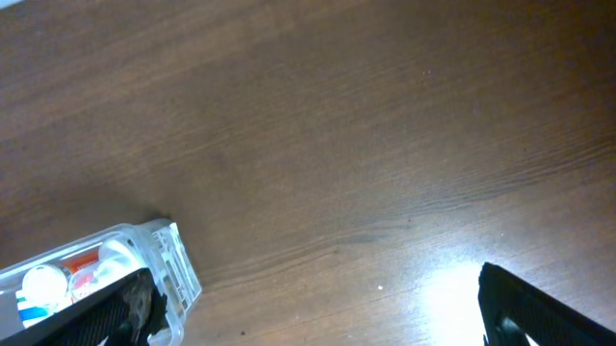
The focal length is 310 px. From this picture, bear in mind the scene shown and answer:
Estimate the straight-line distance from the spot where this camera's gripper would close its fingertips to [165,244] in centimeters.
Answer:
29.4

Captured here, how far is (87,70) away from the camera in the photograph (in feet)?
1.258

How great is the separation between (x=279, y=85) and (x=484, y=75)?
0.246 m

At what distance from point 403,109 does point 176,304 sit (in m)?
0.333

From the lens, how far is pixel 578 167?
1.221ft

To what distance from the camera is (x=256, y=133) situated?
1.251 ft

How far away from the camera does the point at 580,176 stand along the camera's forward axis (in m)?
0.373

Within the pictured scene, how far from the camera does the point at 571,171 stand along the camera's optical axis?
373mm

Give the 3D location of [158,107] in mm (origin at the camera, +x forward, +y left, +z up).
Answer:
(383, 181, 80)

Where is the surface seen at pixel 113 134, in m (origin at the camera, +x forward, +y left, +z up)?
(0.386, 0.239, 0.047)

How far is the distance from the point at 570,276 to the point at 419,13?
14.52 inches

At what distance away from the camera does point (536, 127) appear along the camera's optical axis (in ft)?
1.219

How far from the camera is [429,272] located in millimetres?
385

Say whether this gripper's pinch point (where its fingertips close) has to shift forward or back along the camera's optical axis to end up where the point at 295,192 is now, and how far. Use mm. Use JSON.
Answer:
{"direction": "forward", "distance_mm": 289}

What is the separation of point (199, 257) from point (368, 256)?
0.210 meters

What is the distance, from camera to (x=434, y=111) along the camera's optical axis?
0.374 metres

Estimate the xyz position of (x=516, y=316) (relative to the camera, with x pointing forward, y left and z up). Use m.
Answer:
(0.074, -0.051, -0.035)

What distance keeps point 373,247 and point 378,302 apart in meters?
0.070

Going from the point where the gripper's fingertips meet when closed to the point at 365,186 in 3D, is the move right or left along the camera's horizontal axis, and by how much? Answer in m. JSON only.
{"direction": "right", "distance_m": 0.073}

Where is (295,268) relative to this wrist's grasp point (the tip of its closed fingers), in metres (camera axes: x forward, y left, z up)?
(0.294, 0.011, -0.086)

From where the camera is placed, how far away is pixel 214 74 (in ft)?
1.244

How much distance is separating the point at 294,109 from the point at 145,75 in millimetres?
187
